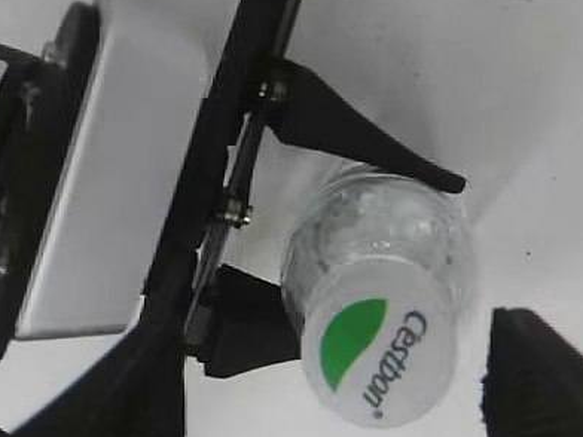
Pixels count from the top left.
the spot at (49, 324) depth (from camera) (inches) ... 6
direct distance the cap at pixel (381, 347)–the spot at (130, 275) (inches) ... 2
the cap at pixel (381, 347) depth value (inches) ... 5
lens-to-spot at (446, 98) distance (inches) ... 12
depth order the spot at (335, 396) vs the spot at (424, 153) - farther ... spot at (424, 153)
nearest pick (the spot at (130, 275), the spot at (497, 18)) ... spot at (130, 275)
